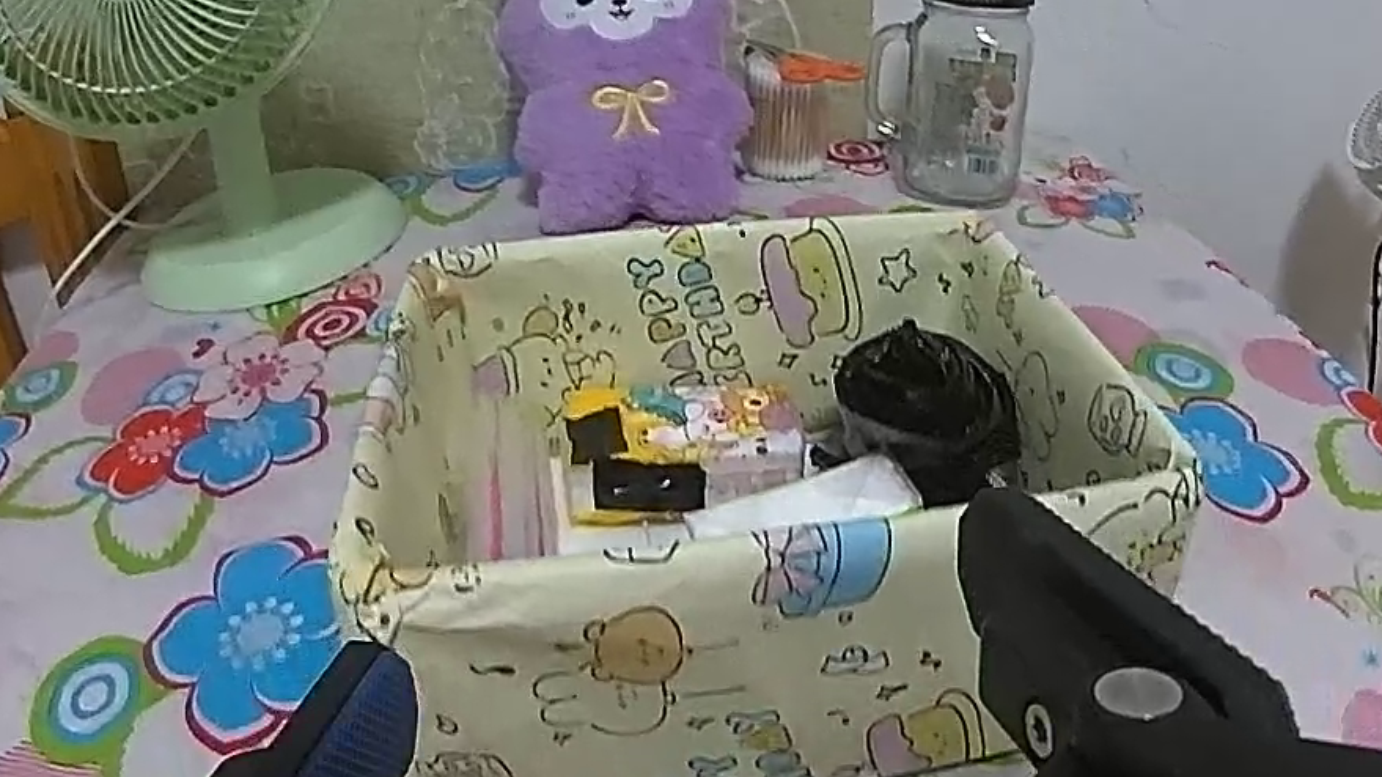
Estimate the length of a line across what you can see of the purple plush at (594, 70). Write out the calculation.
Actual size ≈ 12.4 cm
Opposite edges: (519, 83), (725, 49)
Size in pixels = √((725 - 519)² + (83 - 49)²) = 209 px
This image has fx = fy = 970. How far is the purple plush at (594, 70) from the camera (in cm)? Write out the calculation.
Depth = focal length × actual size / size in pixels = 970 × 12.4 / 209 = 57.6 cm
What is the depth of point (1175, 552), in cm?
21.6
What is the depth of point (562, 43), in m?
0.527
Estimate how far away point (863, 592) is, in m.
0.198
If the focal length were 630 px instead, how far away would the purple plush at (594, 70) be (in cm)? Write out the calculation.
Depth = focal length × actual size / size in pixels = 630 × 12.4 / 209 = 37.4 cm
